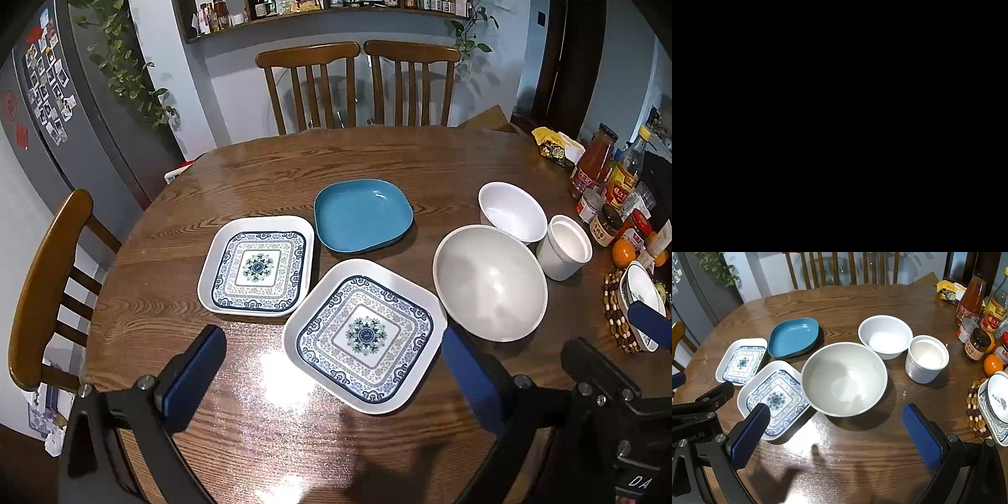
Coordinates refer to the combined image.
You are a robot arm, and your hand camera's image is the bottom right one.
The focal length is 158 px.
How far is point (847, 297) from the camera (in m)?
0.487
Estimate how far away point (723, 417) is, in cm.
26.7
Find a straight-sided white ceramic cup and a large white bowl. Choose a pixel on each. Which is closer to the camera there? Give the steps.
Straight-sided white ceramic cup: at (927, 361), depth ≈ 26.6 cm
Large white bowl: at (844, 379), depth ≈ 29.3 cm
Comparison: 26.6 < 29.3
Closer to the camera: straight-sided white ceramic cup
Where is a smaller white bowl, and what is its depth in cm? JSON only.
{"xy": [885, 336], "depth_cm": 34.6}
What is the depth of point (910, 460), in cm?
19.0
